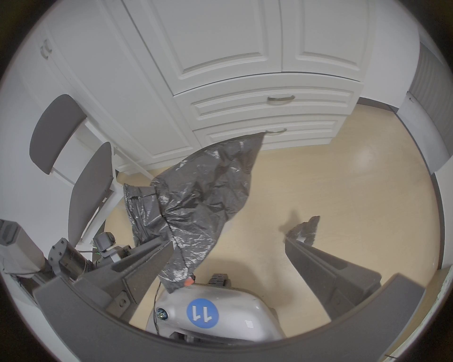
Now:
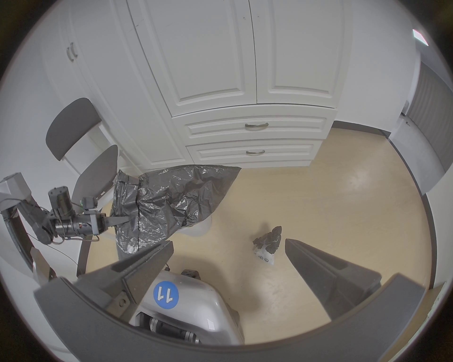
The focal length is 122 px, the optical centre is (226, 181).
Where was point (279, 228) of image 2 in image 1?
[317, 217]
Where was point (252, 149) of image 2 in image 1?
[273, 128]
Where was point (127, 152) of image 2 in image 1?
[122, 149]
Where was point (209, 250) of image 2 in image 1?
[235, 248]
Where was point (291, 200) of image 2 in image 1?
[317, 183]
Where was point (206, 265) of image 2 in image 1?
[234, 264]
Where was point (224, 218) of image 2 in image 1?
[247, 210]
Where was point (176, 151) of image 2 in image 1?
[181, 138]
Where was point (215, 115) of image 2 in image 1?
[230, 88]
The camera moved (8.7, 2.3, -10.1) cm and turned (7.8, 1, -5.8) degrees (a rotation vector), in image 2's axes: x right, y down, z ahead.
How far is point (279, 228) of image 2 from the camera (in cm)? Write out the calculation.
Same point in image 1: (317, 217)
Lens distortion: too large to triangulate
Estimated depth: about 43.6 cm
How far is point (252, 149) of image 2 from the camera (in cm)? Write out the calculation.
Same point in image 1: (273, 128)
Lens distortion: too large to triangulate
Estimated depth: about 67.5 cm
